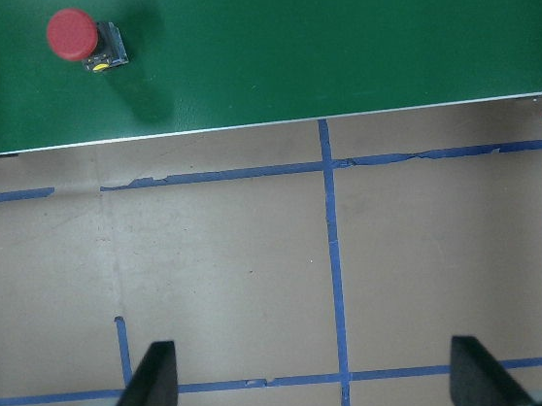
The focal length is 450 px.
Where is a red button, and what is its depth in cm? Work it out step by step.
Pixel: (71, 30)
Endpoints: (53, 16), (90, 53)
Span in pixels = √((90 - 53)² + (53 - 16)²) = 52 px
Actual span ≈ 4.0 cm
Depth = focal length · actual span / span in pixels = 450 · 4.0 / 52 = 34.6 cm
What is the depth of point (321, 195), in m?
0.49
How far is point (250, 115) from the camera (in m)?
0.41
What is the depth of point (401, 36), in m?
0.40
